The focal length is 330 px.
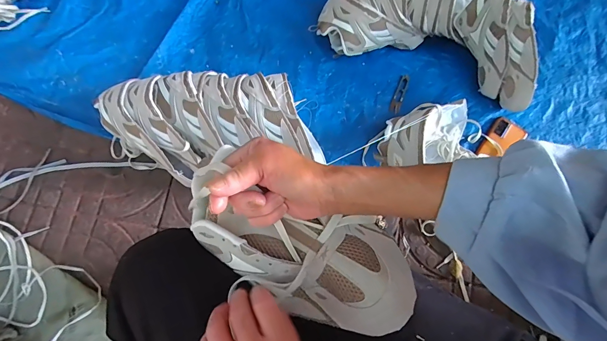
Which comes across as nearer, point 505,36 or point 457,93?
point 505,36

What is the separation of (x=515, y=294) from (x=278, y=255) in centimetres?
20.5

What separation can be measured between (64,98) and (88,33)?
6.54 inches

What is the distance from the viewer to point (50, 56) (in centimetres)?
74.1

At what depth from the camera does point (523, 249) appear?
10.03 inches

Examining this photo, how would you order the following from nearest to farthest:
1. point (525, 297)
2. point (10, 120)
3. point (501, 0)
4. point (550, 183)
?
point (550, 183)
point (525, 297)
point (501, 0)
point (10, 120)

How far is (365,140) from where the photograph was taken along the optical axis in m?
0.738

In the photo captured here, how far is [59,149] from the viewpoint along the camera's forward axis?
2.307 ft

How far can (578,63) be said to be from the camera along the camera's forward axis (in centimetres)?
79.9

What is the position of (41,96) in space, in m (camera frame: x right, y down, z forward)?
(-0.575, -0.162, 0.721)

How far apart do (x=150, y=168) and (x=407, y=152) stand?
0.530 meters

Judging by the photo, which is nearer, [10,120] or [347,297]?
[347,297]

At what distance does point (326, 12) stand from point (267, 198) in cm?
57.5

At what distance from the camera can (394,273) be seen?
0.288 m

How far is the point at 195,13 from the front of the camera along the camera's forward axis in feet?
2.614

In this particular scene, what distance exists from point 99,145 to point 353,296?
0.665 meters

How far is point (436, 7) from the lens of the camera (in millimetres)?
659

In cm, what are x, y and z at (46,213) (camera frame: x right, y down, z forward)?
(-52.3, 8.7, 67.0)

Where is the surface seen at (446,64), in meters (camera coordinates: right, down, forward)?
(0.338, -0.251, 0.778)

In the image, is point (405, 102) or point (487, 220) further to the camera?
point (405, 102)

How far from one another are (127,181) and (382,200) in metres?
0.620

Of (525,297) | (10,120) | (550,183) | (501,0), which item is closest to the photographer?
(550,183)

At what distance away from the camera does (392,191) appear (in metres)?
0.256
